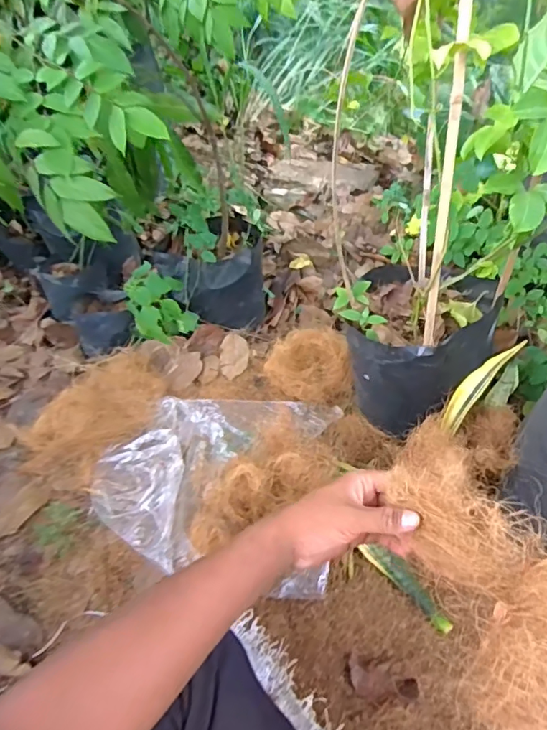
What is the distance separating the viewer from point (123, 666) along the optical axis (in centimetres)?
34.9

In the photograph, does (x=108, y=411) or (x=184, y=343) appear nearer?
(x=108, y=411)

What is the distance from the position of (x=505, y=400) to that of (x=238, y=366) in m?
0.484

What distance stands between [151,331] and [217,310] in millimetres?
133

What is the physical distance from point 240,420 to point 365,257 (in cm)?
48.4

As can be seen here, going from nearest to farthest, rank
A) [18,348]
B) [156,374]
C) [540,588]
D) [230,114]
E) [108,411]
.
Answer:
1. [540,588]
2. [108,411]
3. [156,374]
4. [18,348]
5. [230,114]

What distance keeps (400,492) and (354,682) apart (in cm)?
30.1

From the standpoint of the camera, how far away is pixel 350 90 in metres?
1.822

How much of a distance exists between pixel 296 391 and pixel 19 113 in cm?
54.1

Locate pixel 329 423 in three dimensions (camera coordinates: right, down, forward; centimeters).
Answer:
(9.5, 9.8, 83.7)

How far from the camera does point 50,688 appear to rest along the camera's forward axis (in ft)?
1.093

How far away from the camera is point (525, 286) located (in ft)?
2.918

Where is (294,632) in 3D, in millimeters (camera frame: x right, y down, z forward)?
(28, 336, 628)

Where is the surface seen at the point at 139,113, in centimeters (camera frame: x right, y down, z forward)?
(-16.0, -30.4, 62.7)

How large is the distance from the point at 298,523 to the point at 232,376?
53.9cm

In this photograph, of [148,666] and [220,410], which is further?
[220,410]

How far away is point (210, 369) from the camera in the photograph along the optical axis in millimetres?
970

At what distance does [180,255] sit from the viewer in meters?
0.942

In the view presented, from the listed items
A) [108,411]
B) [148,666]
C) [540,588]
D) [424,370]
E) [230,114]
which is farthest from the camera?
[230,114]

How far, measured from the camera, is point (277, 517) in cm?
44.2

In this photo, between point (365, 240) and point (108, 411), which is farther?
point (365, 240)

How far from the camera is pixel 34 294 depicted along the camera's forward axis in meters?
1.151

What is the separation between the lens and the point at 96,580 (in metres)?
0.721
